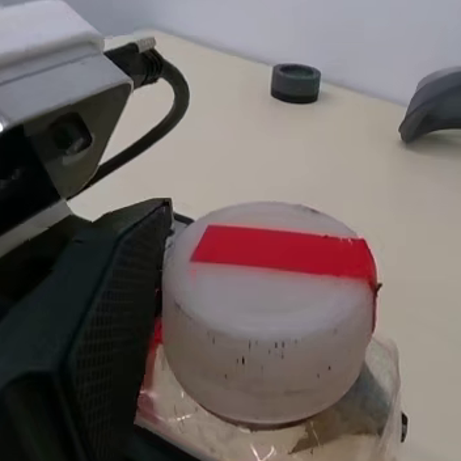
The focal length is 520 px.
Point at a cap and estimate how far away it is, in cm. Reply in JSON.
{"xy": [269, 304], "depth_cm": 9.2}
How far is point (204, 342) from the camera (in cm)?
9.1
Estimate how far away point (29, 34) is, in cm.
10.7
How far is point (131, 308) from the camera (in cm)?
7.8
